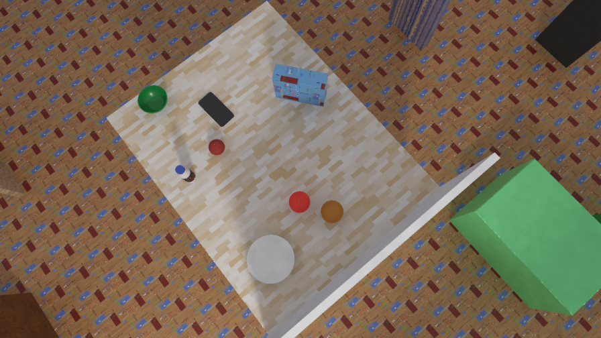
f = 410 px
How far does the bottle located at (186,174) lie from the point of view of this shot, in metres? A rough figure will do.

Relative to the camera, the bottle located at (186,174) sits at a depth of 1.4 metres.

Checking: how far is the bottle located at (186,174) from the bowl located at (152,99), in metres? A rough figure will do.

In the real scene, the bottle located at (186,174) and the bowl located at (152,99) are separated by 0.4 metres, point to point.

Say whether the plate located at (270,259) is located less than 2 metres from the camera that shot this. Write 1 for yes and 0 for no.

1

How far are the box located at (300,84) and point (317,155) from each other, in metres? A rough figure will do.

The actual distance between the box located at (300,84) and point (317,155) is close to 0.3 metres.

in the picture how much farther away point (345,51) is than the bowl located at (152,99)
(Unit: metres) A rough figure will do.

The depth gap between the bowl located at (152,99) and the farther point (345,51) is 0.9 metres.

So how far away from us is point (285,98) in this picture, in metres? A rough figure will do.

The estimated depth of point (285,98) from the camera is 1.6 metres.

